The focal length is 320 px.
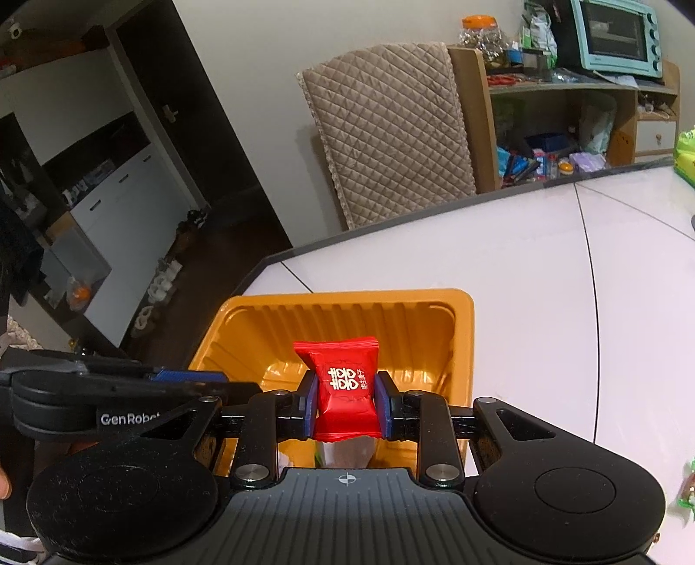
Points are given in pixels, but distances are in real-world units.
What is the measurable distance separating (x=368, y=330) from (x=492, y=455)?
0.18m

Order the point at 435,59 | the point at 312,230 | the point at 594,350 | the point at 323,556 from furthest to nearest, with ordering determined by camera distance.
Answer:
the point at 312,230, the point at 435,59, the point at 594,350, the point at 323,556

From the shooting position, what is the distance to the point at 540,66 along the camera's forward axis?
23.45 inches

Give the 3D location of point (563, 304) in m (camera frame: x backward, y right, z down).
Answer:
(-0.252, 0.198, 0.003)

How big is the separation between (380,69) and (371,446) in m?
0.91

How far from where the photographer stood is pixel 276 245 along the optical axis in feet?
6.25

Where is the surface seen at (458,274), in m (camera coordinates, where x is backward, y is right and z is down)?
(-0.318, 0.112, -0.026)

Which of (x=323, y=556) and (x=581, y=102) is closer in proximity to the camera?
(x=323, y=556)

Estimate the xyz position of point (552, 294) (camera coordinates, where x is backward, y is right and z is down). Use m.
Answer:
(-0.263, 0.193, -0.006)

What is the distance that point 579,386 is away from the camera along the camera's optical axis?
0.20m

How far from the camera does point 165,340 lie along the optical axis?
1653 mm

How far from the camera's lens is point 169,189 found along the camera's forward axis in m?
2.36

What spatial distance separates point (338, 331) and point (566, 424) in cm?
19.3

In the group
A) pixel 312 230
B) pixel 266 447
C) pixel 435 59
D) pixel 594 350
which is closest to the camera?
pixel 266 447

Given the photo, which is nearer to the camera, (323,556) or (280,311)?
(323,556)

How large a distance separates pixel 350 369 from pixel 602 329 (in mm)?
235

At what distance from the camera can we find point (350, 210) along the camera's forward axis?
1.00 metres

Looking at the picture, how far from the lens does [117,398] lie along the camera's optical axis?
9.6 cm

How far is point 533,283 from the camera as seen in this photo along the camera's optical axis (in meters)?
0.28

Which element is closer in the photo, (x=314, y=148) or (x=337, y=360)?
(x=337, y=360)

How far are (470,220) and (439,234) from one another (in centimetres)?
4.6

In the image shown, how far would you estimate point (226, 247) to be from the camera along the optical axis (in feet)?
6.98

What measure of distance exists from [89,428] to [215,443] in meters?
0.06
